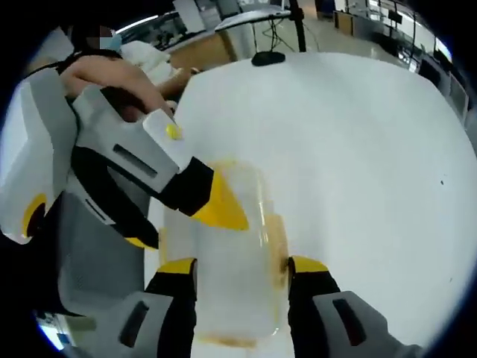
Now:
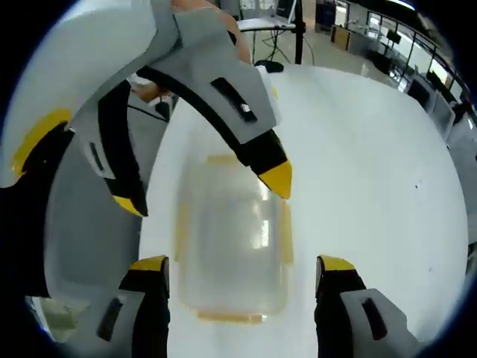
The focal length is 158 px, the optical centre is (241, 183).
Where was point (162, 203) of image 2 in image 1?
[162, 217]
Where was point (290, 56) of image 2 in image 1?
[293, 44]
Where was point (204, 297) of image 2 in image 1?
[204, 312]
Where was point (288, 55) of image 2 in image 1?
[291, 44]
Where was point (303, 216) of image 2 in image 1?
[311, 230]
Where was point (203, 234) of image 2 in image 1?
[202, 250]
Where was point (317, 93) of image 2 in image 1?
[324, 81]
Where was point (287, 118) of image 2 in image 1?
[291, 112]
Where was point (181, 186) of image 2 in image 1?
hidden
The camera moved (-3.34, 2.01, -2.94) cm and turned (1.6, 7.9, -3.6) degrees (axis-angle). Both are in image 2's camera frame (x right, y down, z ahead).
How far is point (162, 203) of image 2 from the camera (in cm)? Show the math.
Same point in image 1: (162, 217)
Lens distortion: too large to triangulate
Depth ~ 25.5 cm
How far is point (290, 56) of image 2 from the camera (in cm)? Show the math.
Same point in image 1: (293, 44)
Lens distortion: too large to triangulate
Depth ~ 72.7 cm
